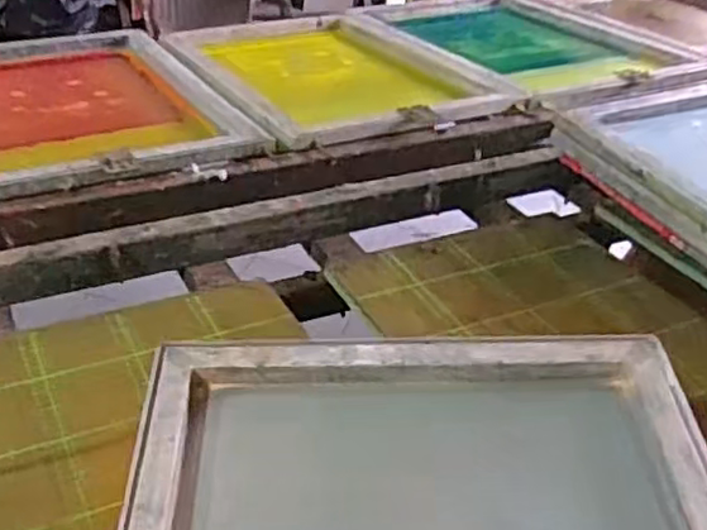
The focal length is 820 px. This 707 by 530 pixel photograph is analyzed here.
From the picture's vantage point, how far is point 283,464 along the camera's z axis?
2.327 ft

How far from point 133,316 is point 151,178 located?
0.975 ft

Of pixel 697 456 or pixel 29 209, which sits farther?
pixel 29 209

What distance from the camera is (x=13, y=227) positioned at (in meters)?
1.159

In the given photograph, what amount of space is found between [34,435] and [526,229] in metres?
0.771

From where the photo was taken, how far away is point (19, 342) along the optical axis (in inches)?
37.09

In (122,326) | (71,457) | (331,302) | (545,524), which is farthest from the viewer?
(331,302)

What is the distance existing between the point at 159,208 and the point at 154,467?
0.647 meters

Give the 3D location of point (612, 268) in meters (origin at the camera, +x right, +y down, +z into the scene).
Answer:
(0.383, 0.005, 1.244)

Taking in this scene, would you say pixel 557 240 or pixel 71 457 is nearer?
pixel 71 457

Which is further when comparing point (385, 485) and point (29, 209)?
point (29, 209)

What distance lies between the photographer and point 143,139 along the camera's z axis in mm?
1386

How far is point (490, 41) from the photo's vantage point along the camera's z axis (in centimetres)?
212.8

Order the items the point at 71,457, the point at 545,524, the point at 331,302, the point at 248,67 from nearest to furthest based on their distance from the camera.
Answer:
the point at 545,524 → the point at 71,457 → the point at 331,302 → the point at 248,67

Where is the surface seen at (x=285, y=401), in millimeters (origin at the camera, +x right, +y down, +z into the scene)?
(-64, 125, 751)

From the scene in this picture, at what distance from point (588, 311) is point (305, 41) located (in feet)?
3.570

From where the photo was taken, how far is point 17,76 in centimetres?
170.9

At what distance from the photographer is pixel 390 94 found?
190.0 centimetres

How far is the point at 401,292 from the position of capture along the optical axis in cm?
109.6

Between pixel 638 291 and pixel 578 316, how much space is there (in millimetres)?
174

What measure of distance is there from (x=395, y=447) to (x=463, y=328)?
13.62 inches

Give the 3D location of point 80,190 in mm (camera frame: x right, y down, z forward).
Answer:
(-401, -109, 1176)

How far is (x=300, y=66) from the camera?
187.3 centimetres
